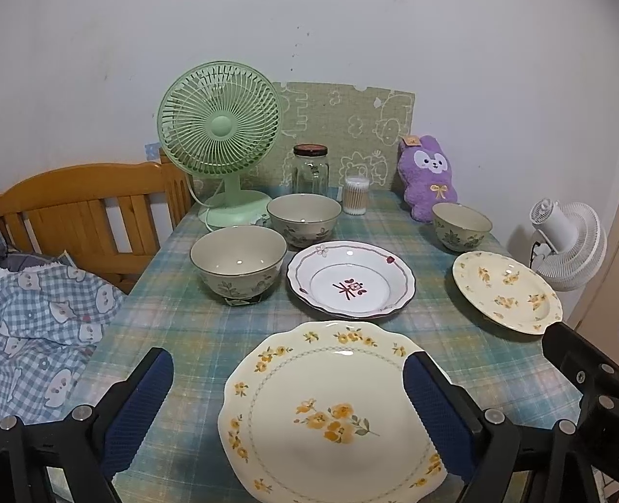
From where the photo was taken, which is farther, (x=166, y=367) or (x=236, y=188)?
(x=236, y=188)

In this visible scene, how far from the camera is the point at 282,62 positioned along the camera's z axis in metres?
0.592

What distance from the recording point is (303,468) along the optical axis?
0.653 ft

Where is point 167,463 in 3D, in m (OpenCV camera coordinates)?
(-0.123, 0.188, 0.192)

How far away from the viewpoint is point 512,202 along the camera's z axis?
779 millimetres

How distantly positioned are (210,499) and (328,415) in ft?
0.439

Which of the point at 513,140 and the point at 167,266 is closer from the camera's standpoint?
the point at 167,266

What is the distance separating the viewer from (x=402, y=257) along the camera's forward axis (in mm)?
504

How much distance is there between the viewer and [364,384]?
0.277 m

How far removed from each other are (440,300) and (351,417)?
9.39 inches

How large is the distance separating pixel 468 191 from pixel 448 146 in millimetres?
152

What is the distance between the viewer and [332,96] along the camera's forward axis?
64.0 cm

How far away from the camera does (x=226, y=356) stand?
0.311 m

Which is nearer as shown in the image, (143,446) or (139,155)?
(143,446)

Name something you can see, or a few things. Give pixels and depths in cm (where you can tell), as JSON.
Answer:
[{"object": "purple plush", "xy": [428, 176], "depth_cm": 62.3}, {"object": "cotton swab box", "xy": [356, 195], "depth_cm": 62.9}, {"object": "glass jar", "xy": [311, 170]}, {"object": "green fan", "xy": [220, 132], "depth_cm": 44.3}]

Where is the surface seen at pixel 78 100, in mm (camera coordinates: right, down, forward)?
(-633, -441, 567)

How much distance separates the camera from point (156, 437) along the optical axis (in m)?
0.213

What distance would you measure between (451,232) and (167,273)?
485 millimetres
